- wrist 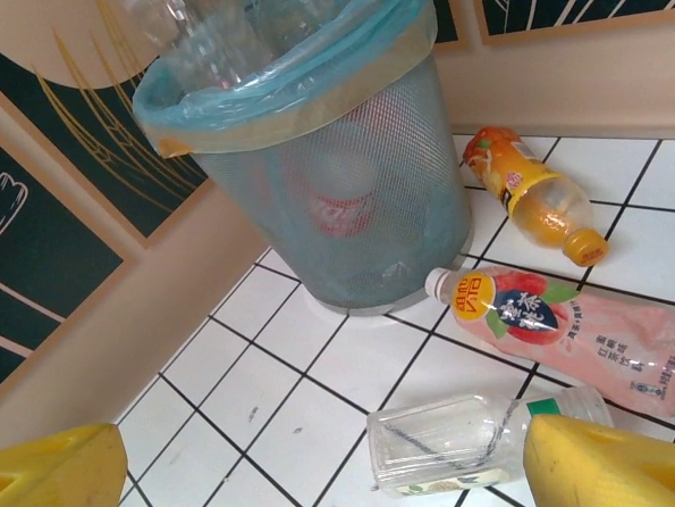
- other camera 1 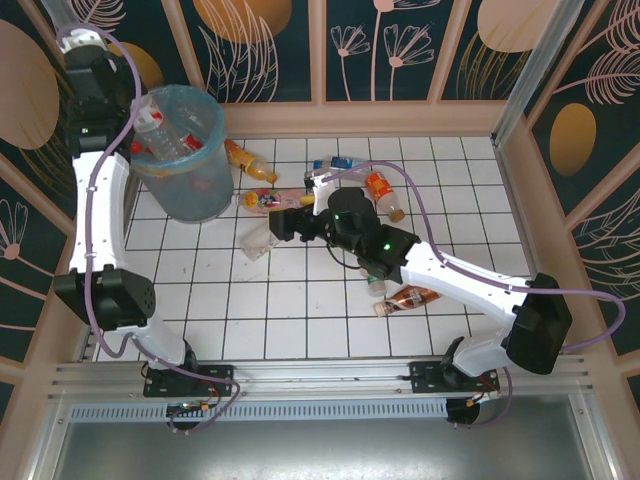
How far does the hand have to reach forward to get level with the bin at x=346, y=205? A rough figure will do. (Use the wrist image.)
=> approximately 29 cm
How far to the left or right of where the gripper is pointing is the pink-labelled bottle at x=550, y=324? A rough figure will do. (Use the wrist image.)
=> right by 17 cm
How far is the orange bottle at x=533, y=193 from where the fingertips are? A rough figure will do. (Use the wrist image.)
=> approximately 40 cm
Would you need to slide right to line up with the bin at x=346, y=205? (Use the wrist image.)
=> yes
